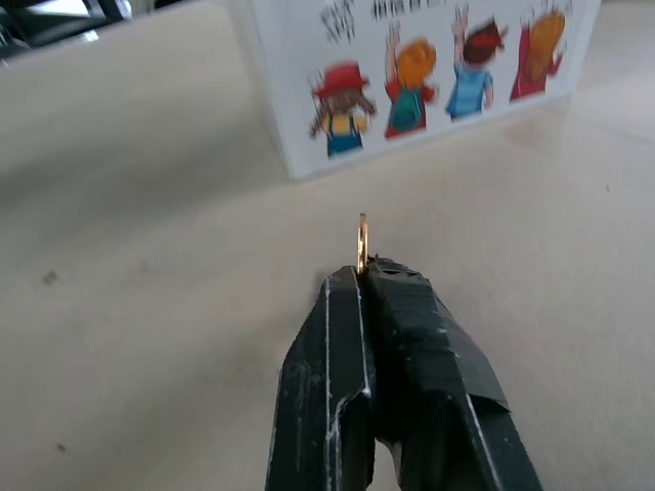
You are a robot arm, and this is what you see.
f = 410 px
When the point at column 467, row 210 and the point at column 538, row 316 are compared by camera distance, the farther is the point at column 467, row 210.
The 3D distance between the point at column 543, row 374 and the point at column 538, row 316 comes to 21 millimetres.
Measured point to point, the point at column 360, row 266 and the point at column 294, row 198 are 100 millimetres apart.
In this image, the depth of the point at column 360, row 266 is roughly 99 millimetres.
Seen from the camera, of the point at column 543, row 374 and the point at column 514, row 207 the further one is the point at column 514, row 207.
In camera coordinates, the point at column 559, row 347 has a depth of 123 millimetres.
The point at column 514, row 207 and the point at column 559, row 347 are 65 millimetres apart.
From the lens, the point at column 294, row 198 is about 193 millimetres away.
